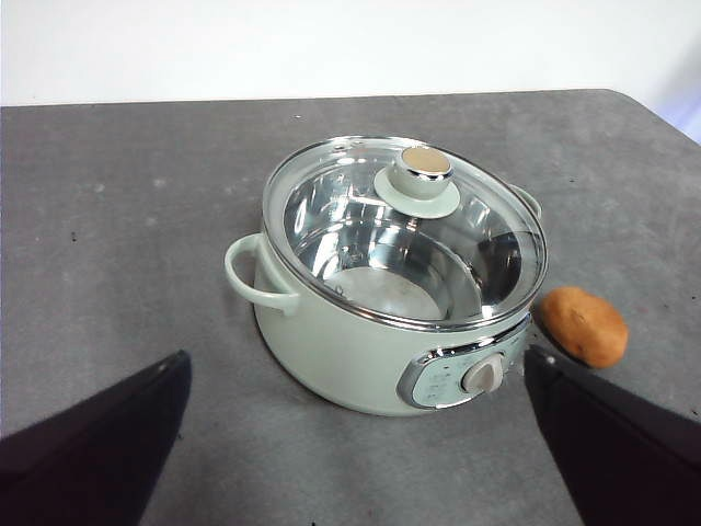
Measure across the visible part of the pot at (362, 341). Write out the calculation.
Physical size: about 23.1 cm
Edge pixels: (261, 209), (522, 346)
Size in pixels = sqrt((522 - 261)^2 + (346 - 209)^2) = 295 px
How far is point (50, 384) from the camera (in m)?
0.405
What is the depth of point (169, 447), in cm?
11.9
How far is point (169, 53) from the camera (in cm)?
70.0
